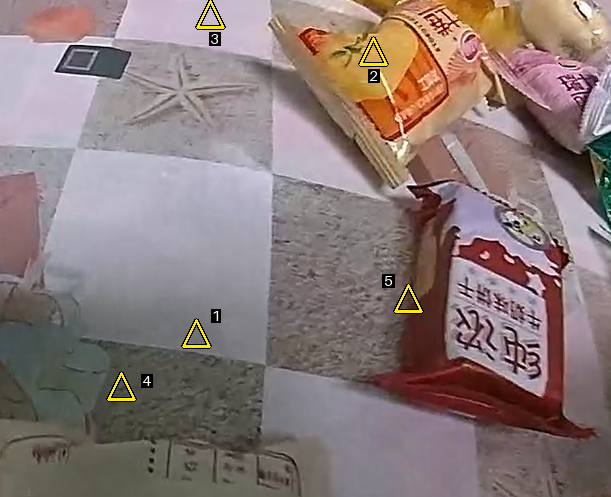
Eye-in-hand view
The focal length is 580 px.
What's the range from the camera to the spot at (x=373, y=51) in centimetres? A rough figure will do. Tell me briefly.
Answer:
The estimated depth of the spot at (x=373, y=51) from the camera is 19 cm.
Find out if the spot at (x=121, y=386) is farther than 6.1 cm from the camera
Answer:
Yes
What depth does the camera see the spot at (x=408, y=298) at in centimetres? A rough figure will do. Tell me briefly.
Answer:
The range from the camera to the spot at (x=408, y=298) is 17 cm.
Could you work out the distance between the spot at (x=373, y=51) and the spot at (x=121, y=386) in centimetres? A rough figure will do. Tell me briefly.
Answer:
A string stretched from the spot at (x=373, y=51) to the spot at (x=121, y=386) would measure 13 cm.
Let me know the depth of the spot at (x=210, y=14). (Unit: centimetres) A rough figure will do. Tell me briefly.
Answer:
The depth of the spot at (x=210, y=14) is 24 cm.
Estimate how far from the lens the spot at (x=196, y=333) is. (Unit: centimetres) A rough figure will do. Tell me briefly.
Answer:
The spot at (x=196, y=333) has a depth from the camera of 14 cm.
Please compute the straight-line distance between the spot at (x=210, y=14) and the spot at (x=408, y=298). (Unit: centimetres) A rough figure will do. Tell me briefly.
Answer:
The straight-line distance between the spot at (x=210, y=14) and the spot at (x=408, y=298) is 15 cm.
